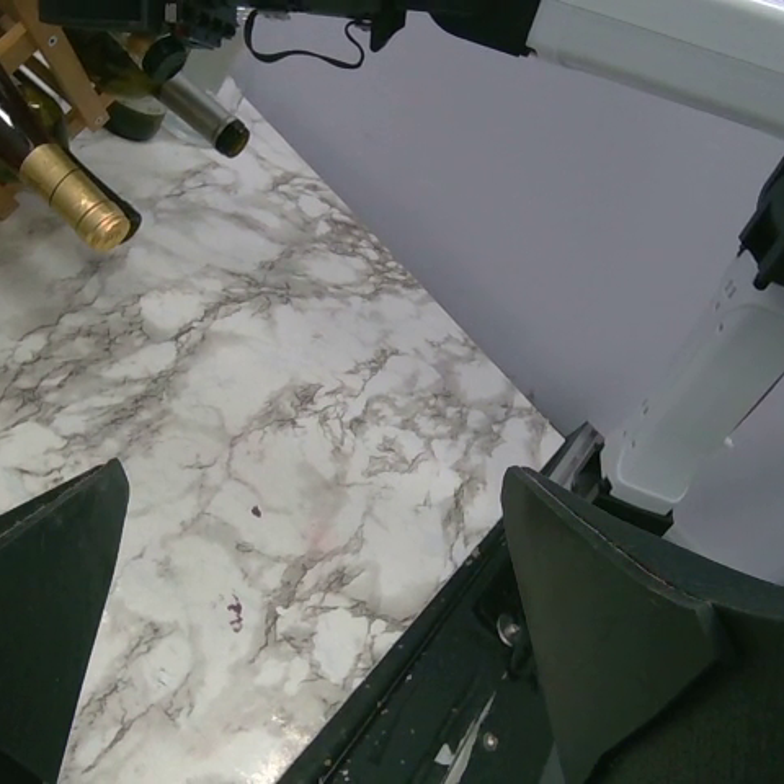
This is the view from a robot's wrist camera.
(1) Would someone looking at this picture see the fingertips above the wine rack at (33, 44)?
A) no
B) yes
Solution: A)
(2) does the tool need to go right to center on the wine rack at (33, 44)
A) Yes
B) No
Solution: B)
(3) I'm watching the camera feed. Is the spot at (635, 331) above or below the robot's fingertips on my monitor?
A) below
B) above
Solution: B)
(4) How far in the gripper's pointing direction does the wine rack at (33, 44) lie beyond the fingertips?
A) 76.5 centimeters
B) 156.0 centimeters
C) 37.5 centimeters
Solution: C)
